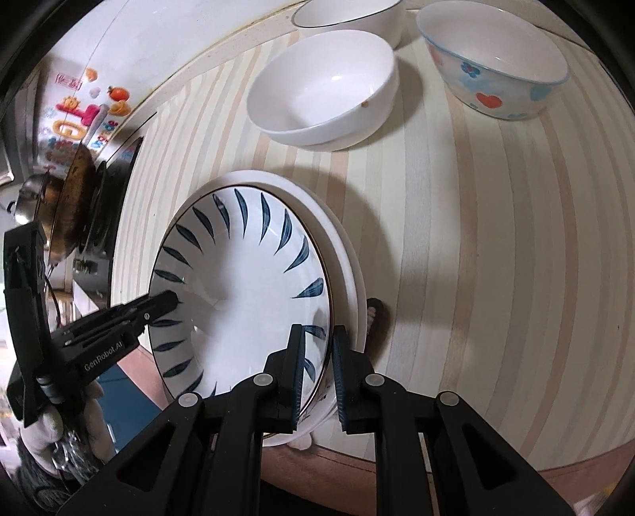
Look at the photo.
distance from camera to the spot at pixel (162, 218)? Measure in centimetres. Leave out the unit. 28.4
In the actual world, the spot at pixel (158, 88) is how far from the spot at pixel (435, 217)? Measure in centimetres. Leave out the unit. 54.7
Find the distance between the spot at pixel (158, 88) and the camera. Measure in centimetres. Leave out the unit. 31.7
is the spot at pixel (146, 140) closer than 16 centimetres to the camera no
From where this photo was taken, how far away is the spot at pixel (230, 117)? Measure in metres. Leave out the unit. 0.243
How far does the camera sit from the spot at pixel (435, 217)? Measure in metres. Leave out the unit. 0.144
